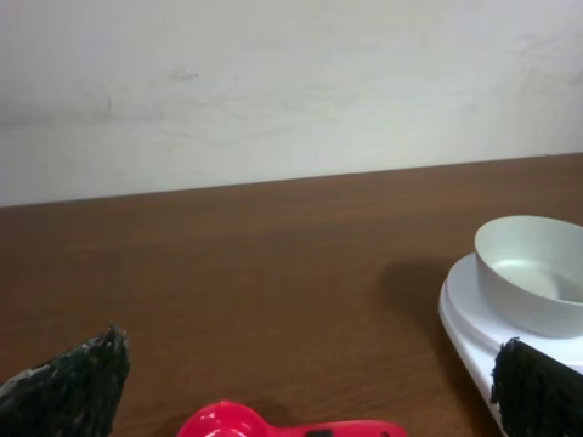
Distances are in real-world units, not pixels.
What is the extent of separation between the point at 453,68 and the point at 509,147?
0.626ft

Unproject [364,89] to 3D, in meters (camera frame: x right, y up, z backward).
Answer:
(0.114, 0.199, -0.601)

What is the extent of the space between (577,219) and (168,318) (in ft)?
1.733

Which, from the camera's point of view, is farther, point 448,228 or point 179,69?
point 179,69

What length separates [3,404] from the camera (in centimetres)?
6.4

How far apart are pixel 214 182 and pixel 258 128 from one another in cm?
11.3

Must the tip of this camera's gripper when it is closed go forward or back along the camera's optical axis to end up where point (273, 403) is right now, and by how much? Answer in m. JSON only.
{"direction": "forward", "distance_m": 0.206}

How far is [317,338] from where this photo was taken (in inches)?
13.96

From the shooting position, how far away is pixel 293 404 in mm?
299

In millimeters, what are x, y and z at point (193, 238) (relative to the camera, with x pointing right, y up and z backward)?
(-124, -26, -513)

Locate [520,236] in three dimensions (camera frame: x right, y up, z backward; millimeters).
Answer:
(214, -16, -353)

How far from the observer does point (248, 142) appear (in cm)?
61.9

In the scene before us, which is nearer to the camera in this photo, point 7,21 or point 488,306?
point 488,306

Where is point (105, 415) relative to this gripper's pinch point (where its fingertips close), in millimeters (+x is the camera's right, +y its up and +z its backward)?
(-46, -9, 7)

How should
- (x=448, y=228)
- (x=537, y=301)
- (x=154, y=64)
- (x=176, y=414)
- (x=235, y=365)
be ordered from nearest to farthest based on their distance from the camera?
(x=537, y=301) → (x=176, y=414) → (x=235, y=365) → (x=448, y=228) → (x=154, y=64)

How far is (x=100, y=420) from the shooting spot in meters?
0.087

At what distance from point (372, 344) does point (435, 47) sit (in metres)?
0.464

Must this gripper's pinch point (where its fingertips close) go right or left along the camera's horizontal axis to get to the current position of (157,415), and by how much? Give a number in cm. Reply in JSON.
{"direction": "left", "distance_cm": 10.5}

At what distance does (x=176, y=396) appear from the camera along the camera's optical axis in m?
0.313

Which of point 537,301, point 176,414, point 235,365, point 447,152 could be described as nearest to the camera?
point 537,301

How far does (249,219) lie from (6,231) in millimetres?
326

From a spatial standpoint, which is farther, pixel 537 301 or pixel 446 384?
pixel 446 384

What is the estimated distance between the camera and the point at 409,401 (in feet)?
0.964

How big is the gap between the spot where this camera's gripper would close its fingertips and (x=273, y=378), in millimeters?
246

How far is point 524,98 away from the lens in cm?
63.9

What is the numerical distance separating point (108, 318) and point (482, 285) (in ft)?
1.135

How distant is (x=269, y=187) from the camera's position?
633mm
